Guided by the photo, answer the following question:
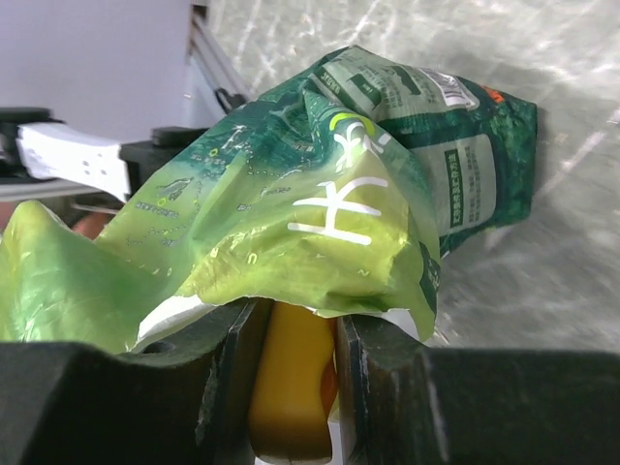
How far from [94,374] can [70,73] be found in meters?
0.658

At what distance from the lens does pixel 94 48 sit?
53.8 centimetres

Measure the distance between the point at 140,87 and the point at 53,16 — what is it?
0.469 feet

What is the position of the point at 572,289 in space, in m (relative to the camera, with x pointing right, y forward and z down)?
(0.131, 0.194, 0.030)

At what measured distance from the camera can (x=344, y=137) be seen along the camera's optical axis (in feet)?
0.425

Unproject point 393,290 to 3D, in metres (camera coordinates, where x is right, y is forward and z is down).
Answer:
(0.021, 0.104, 0.016)

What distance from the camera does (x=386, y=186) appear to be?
117 millimetres

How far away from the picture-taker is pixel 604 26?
16.5 cm

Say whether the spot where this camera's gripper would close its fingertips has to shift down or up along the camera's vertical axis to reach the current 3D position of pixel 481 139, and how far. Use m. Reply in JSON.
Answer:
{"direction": "up", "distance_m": 0.059}

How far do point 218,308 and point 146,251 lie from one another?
3.26 inches

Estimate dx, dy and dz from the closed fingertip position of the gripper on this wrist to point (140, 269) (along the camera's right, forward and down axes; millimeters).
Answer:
(-70, 12, -2)

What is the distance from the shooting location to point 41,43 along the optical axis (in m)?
0.503

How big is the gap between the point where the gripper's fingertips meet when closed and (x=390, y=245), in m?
0.052

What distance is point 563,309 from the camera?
7.83 inches

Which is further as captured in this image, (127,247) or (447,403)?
(127,247)

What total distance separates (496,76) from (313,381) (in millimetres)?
194

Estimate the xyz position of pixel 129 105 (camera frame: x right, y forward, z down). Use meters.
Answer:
(-0.309, 0.622, -0.207)

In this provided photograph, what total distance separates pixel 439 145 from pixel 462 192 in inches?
0.97

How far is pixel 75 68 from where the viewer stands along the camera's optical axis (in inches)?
21.40

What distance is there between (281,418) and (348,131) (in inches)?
3.52

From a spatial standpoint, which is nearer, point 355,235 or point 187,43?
point 355,235

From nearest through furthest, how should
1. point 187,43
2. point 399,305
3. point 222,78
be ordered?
point 399,305 → point 222,78 → point 187,43

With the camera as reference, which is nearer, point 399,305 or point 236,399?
point 236,399

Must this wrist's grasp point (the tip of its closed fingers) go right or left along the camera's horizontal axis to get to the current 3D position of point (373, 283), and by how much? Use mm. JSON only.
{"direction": "right", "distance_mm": 21}

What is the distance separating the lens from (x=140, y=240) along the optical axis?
172 mm

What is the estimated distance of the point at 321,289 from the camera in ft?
0.338

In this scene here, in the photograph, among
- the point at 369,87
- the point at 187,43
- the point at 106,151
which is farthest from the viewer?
the point at 187,43
